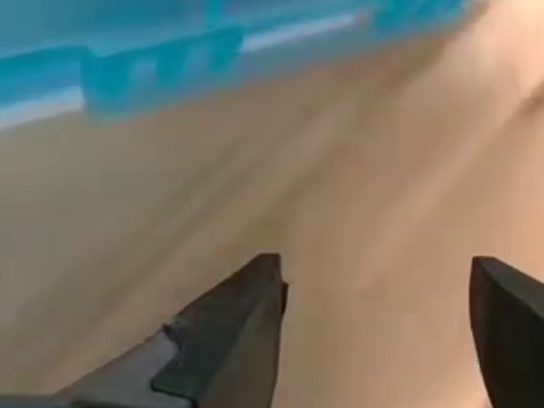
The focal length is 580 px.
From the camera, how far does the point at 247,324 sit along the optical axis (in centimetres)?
7.8

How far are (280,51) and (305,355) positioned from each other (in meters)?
0.070

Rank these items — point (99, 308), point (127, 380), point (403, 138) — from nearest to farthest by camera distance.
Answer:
1. point (127, 380)
2. point (99, 308)
3. point (403, 138)

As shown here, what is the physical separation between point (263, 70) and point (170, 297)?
5.5 cm

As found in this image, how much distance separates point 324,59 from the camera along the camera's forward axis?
0.462 ft

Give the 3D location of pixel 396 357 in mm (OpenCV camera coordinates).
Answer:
(29, 35, 132)

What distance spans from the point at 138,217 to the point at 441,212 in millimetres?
73

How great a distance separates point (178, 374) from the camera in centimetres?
6.4

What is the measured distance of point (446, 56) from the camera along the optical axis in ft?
0.507

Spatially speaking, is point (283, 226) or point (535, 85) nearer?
point (283, 226)

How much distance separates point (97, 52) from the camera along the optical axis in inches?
4.87

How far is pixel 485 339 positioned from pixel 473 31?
3.96 inches

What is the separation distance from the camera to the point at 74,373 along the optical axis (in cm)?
11.4

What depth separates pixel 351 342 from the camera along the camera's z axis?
0.129 m

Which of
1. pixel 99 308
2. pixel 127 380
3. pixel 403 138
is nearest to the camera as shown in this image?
pixel 127 380

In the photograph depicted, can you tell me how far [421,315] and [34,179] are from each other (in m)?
0.089

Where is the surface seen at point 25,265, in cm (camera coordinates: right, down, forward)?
(-4.6, 1.2, 11.5)

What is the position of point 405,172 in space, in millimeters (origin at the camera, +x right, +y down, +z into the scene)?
(34, -8, 142)

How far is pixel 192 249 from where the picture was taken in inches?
4.83

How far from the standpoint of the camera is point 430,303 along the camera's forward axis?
0.137 m

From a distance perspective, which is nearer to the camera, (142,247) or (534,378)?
(534,378)

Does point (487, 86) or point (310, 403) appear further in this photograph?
point (487, 86)
